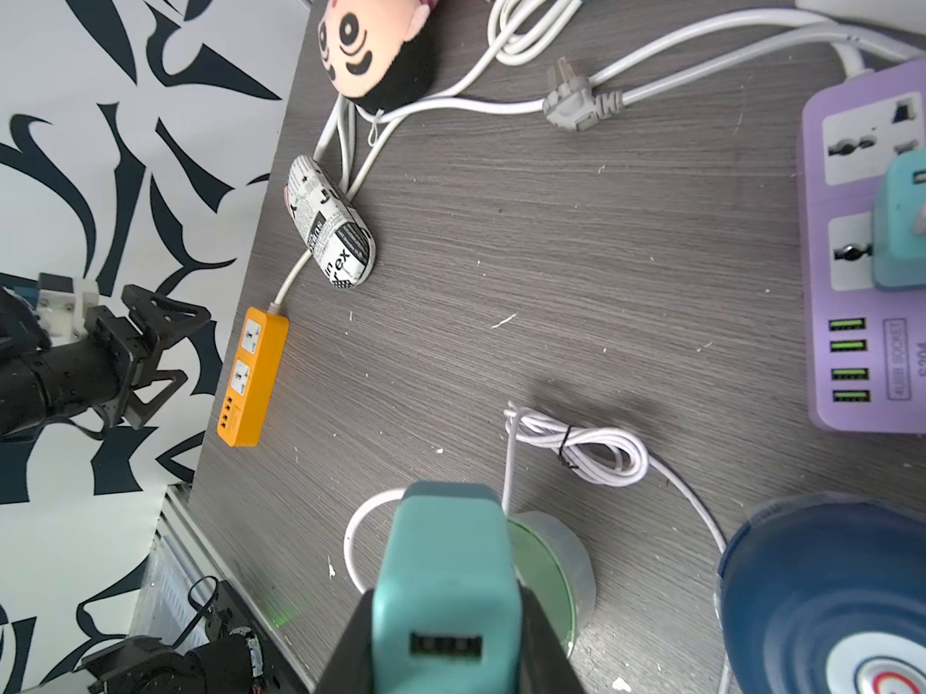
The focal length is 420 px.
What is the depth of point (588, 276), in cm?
30.3
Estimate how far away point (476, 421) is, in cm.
34.6
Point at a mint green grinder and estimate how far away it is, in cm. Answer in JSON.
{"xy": [546, 571], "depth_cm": 22.2}
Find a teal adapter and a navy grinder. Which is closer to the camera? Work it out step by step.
Teal adapter: at (439, 537), depth ≈ 8.5 cm
Navy grinder: at (889, 608), depth ≈ 12.2 cm
Depths: 8.5 < 12.2
Answer: teal adapter
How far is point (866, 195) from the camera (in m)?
0.195
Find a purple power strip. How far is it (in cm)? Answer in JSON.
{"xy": [889, 356], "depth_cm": 18.4}
